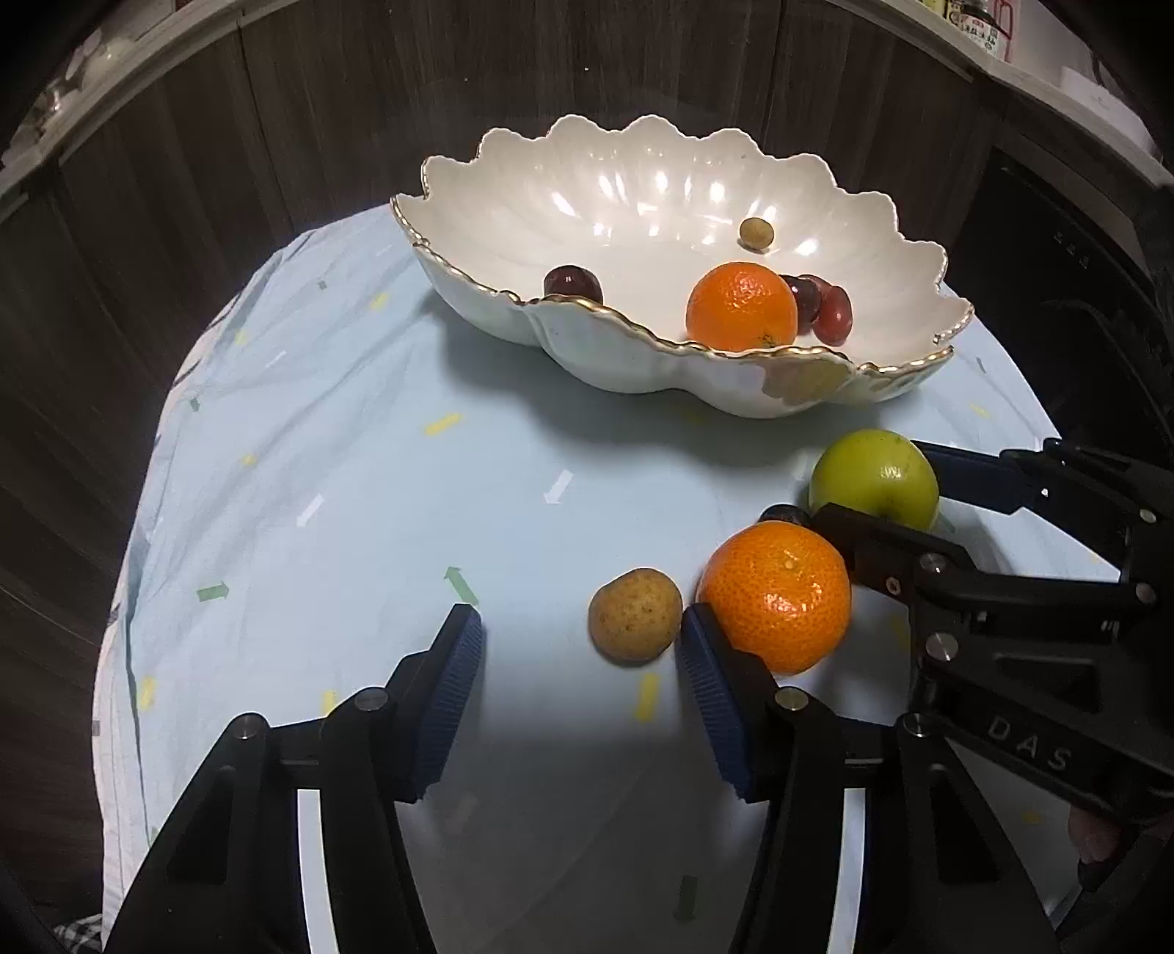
(1) Which of these two is further from the camera: the pale blue cloth near (x=353, y=500), the green apple near (x=873, y=481)?
(A) the green apple
(B) the pale blue cloth
Solution: B
(2) What gripper opening do I need for the small tan fruit near (x=635, y=615)?
(A) 49 mm
(B) 87 mm
(C) 28 mm
Solution: C
(3) How much distance separates the camera from the small tan fruit near (x=635, y=615)?
(A) 176 mm
(B) 114 mm
Solution: B
(4) How far does the camera sit from the white scalloped bowl near (x=470, y=243)?
(A) 197 mm
(B) 540 mm
(C) 327 mm
Solution: A
